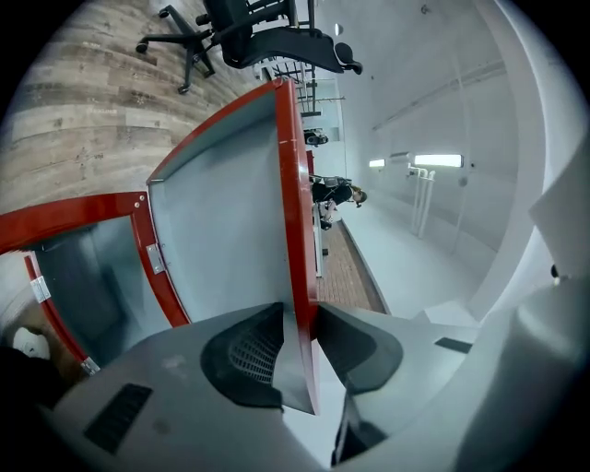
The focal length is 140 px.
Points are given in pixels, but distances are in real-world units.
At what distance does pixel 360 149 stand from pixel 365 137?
0.535 meters

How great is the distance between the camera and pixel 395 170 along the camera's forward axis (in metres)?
3.428

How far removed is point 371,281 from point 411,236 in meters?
1.639

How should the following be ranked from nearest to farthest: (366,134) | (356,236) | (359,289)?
(359,289) < (356,236) < (366,134)

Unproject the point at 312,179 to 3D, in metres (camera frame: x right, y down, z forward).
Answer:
(0.236, -0.899, 2.129)

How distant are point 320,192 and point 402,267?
5.593 ft

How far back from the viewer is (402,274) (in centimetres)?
163.5

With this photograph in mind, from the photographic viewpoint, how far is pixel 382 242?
7.927 ft

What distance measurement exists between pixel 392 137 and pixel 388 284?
459.2 cm

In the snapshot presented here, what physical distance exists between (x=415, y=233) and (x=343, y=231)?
160.7 cm

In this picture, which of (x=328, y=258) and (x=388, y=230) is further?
(x=388, y=230)

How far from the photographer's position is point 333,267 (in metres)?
2.167

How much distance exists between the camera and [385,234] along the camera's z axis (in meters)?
2.691

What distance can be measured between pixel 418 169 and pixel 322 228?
93.14 inches

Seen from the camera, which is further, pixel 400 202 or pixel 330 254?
pixel 400 202

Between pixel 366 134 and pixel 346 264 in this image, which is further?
pixel 366 134

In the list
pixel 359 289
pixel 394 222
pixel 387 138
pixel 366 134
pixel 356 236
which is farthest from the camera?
pixel 366 134

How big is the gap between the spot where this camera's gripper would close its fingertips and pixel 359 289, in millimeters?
1898

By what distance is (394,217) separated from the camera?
350.5 cm

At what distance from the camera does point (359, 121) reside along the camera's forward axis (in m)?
4.289

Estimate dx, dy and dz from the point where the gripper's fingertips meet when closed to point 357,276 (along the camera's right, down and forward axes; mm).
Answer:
(859, 540, 1820)

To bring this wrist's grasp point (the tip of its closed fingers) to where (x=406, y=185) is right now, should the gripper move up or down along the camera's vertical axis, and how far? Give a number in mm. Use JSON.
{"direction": "up", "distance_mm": 1394}

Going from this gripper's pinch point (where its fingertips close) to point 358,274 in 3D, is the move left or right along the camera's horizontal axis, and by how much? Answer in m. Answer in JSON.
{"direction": "right", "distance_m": 0.889}

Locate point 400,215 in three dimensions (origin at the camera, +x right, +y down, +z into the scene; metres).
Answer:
(2.907, -0.585, 3.451)

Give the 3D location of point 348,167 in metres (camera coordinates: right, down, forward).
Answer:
(2.046, -2.768, 5.149)

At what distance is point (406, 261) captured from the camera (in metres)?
1.852

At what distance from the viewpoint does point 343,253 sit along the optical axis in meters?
2.476
